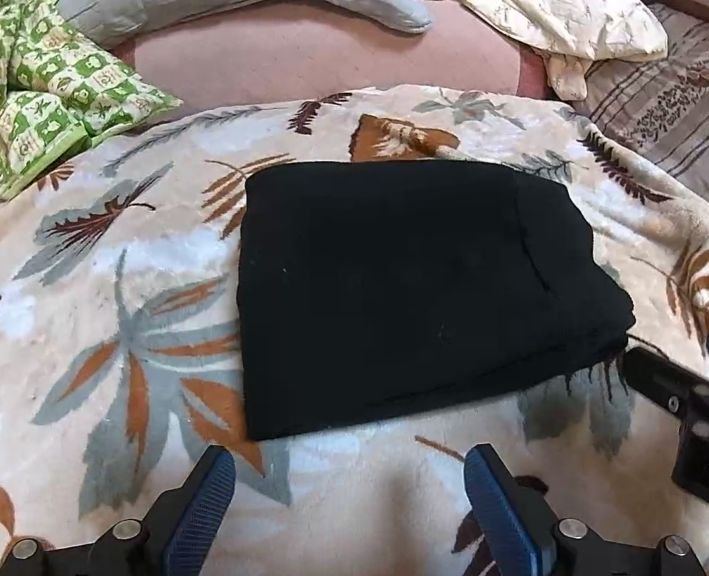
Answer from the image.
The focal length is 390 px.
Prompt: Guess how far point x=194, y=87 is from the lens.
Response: approx. 503 mm

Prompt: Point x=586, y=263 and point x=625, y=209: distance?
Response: approx. 188 mm

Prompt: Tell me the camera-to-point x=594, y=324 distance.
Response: approx. 172 mm

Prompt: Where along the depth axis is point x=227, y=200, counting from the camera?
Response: approx. 304 mm

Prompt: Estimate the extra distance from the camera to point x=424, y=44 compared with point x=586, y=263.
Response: approx. 333 mm

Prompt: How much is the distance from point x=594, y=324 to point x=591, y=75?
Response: approx. 607 mm

